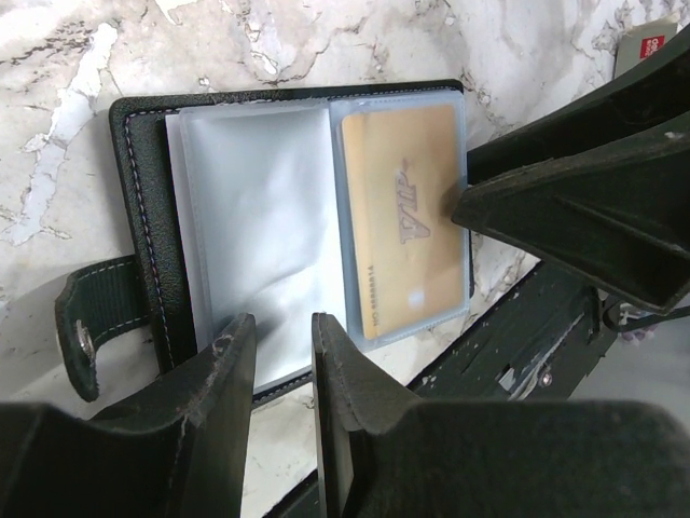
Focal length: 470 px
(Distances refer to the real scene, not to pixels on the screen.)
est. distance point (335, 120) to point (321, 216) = 3.3 centimeters
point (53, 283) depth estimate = 11.4 centimeters
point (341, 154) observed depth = 16.3 centimeters
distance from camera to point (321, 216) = 16.2 centimeters
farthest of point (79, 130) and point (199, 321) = point (199, 321)
